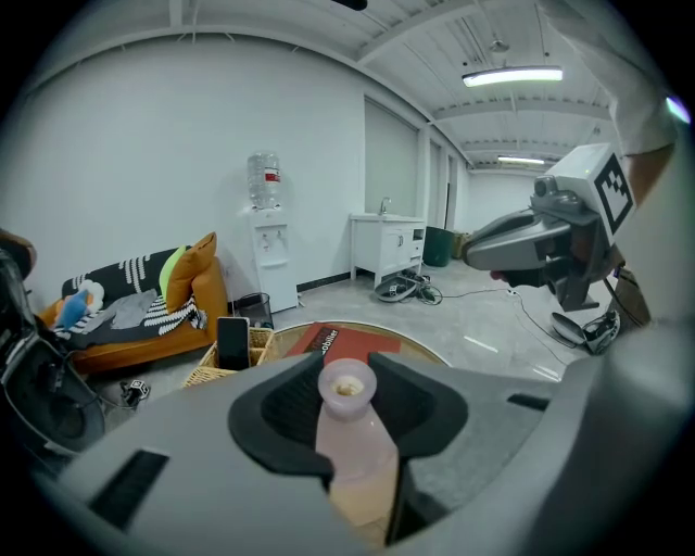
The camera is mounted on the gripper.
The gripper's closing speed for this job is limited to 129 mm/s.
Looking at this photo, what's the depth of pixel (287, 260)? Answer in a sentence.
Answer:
It's 1.27 m away.
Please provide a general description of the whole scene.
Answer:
The photo shows a bright room with white walls and a glossy floor, viewed through a wide-angle lens from a gripper whose dark jaws hold a pale pinkish object with a round, hollow top. A sofa with cushions and a striped throw stands on the left, and a water dispenser and a white sink cabinet stand further back. On the right, a person's arm is visible beside another grey gripper device bearing a black-and-white marker.
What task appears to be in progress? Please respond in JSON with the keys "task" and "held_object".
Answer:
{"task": "holding an object with a gripper, probably to move or place it", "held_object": "pale pinkish object with a round, hollow top"}
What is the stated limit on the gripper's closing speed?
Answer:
129 mm/s
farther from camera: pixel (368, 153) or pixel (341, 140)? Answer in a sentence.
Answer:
My answer is pixel (368, 153).
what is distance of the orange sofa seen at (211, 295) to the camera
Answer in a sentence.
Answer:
The camera is 0.70 m from the orange sofa seen at (211, 295).
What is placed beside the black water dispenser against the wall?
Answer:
The water dispenser is white rather than black, and a dark waste bin stands beside it.
